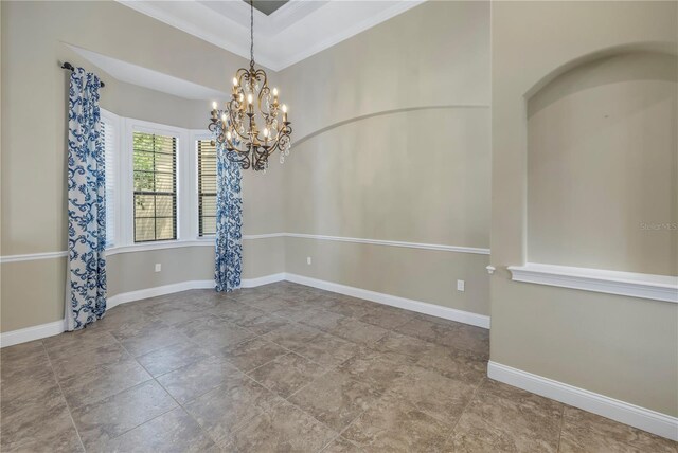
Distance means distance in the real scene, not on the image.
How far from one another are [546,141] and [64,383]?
14.2 ft

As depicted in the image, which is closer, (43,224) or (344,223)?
(43,224)

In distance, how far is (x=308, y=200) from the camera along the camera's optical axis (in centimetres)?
539

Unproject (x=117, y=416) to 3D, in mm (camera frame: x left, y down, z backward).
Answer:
(1532, 1313, -2039)

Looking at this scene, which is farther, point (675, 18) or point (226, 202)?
point (226, 202)

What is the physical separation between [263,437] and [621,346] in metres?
2.43

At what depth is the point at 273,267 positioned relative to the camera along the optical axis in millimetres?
5676

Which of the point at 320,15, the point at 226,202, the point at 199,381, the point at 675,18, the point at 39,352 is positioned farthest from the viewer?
the point at 226,202

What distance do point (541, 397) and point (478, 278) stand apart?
4.75ft

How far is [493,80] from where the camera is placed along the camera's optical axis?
94.3 inches

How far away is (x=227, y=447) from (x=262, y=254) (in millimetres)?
3870

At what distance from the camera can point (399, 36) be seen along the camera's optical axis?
3.95m

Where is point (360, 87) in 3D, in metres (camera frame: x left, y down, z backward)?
(-0.32, -2.07, -4.40)

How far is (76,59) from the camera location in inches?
140

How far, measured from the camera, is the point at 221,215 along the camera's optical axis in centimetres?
492

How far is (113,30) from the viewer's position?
3688 millimetres

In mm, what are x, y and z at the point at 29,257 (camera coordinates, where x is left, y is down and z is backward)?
(3370, 340, -3213)

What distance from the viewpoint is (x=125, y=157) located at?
14.7ft

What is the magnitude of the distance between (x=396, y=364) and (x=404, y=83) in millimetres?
3416

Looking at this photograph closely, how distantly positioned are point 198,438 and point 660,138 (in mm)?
3531

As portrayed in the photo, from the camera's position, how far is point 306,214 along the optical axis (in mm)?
5449

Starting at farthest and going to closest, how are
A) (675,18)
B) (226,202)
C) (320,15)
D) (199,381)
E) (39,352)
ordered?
(226,202) > (320,15) > (39,352) > (199,381) > (675,18)
